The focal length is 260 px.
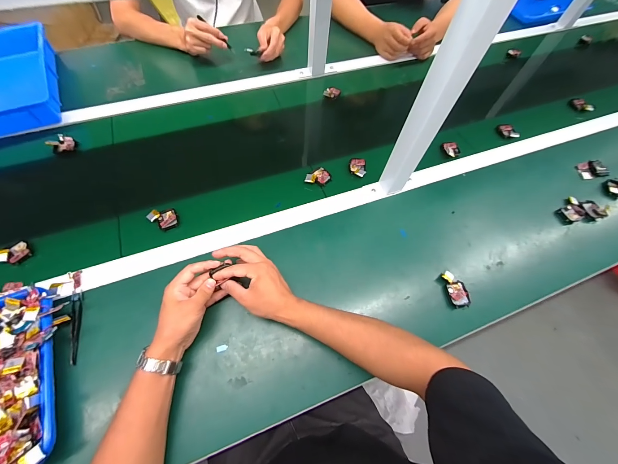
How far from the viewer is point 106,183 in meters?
1.059

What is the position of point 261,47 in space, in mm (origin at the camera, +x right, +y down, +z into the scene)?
(-129, -497, 707)

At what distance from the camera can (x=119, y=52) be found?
76.7 cm

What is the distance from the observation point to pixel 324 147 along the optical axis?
959 mm

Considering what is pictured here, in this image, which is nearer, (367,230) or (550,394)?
(367,230)

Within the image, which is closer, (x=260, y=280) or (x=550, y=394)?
(x=260, y=280)

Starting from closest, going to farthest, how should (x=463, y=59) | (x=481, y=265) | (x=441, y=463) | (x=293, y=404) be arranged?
(x=463, y=59), (x=293, y=404), (x=481, y=265), (x=441, y=463)

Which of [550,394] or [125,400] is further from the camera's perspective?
[550,394]

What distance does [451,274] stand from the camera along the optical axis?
478mm

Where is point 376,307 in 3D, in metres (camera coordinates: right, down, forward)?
(0.119, 0.133, 0.463)

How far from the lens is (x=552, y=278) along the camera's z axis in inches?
19.90

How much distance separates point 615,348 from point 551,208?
0.963 meters

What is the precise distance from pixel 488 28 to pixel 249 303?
0.453m

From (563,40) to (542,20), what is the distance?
9.9 centimetres

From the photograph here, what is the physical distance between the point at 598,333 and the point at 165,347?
151.0 cm

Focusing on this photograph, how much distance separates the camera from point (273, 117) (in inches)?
43.41

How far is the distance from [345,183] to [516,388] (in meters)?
1.067

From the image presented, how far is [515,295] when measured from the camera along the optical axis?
1.691ft

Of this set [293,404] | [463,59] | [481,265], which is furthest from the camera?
[481,265]

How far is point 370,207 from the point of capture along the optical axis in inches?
21.54

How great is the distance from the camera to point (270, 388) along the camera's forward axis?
1.304 ft

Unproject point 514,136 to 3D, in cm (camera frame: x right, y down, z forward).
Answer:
(50.4, -23.4, 64.4)

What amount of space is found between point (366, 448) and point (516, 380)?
82.8 centimetres
